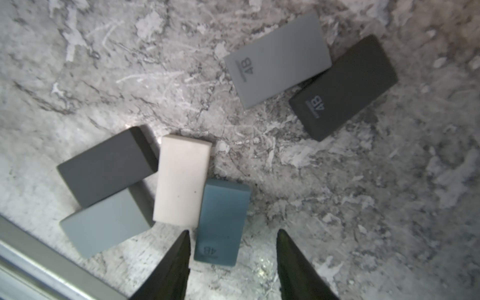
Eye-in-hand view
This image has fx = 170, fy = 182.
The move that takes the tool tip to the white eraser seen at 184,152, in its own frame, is 2.7cm left, 4.6cm up and 1.4cm forward.
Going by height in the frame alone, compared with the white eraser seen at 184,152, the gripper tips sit lower.
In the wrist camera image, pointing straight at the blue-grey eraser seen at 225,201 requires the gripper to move up.
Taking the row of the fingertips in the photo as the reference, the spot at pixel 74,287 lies below it.
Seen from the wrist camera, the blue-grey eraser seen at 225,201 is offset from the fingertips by 0.5cm left.
